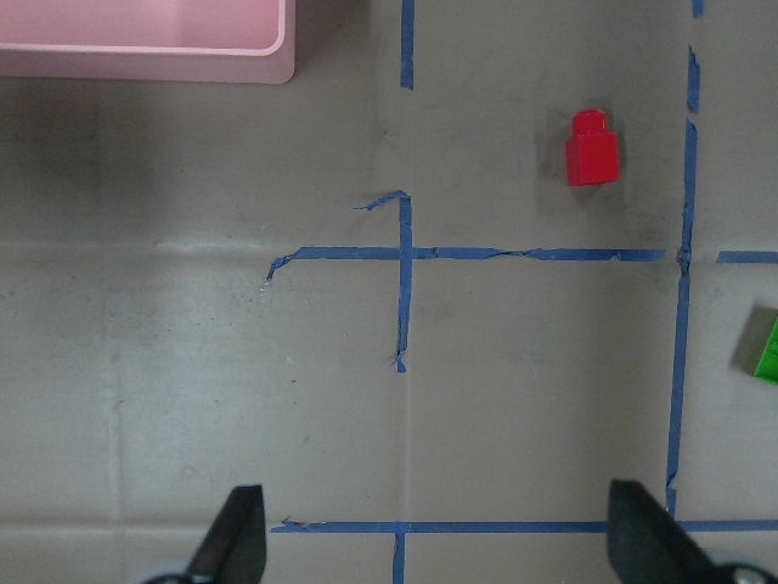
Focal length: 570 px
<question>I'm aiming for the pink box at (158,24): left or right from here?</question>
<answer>Easy: left.</answer>
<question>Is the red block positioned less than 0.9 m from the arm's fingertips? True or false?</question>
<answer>true</answer>
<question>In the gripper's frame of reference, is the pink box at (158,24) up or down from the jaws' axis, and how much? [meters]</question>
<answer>Shift 0.238 m up.</answer>
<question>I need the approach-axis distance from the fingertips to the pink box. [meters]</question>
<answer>0.320 m ahead.</answer>
